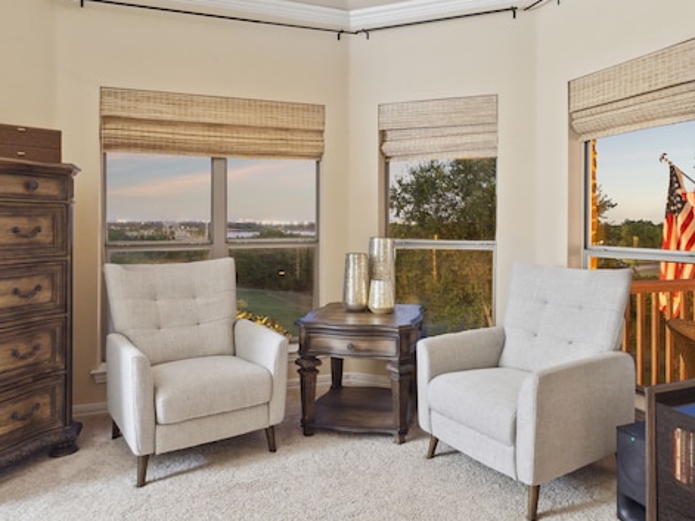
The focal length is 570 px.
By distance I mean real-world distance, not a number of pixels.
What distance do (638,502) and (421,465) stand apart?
3.27 ft

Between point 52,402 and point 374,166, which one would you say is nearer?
point 52,402

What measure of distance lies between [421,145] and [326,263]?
42.3 inches

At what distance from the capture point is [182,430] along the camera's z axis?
8.99 feet

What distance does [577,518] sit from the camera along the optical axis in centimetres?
230

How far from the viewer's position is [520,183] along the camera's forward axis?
11.8 feet

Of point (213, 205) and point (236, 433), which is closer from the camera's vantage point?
point (236, 433)

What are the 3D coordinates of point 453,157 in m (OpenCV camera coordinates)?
(0.73, -0.71, 3.81)

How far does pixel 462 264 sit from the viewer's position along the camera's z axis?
3.95 meters

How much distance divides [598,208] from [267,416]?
7.32ft

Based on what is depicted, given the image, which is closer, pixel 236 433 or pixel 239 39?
pixel 236 433

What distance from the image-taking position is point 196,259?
399 centimetres

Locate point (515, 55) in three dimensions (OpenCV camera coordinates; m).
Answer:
(1.09, -1.33, 3.56)

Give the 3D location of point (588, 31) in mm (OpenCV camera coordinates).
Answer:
(1351, -1285, 3069)

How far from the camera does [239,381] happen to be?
2.87 m

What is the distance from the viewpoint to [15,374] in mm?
2796

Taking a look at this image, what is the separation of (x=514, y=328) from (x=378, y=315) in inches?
31.1

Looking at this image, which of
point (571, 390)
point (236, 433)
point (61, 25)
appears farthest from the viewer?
point (61, 25)

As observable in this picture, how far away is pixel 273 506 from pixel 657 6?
288 centimetres

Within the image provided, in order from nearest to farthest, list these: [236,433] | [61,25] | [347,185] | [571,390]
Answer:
[571,390]
[236,433]
[61,25]
[347,185]

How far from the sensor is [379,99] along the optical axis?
399 centimetres

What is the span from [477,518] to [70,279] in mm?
2297

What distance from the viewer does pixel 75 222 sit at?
11.7ft
